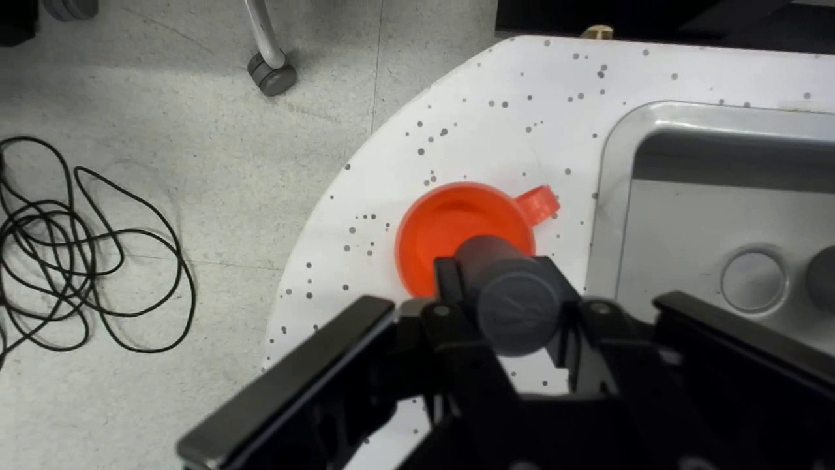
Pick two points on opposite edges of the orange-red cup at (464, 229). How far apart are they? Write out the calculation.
Physical span: about 7.4 cm
Edge pixels: (395, 258), (553, 193)
Span in the image = sqrt((553 - 395)^2 + (258 - 193)^2) = 171 px
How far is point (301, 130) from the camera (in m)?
0.81
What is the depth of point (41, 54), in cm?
81.8
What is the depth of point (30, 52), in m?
0.82
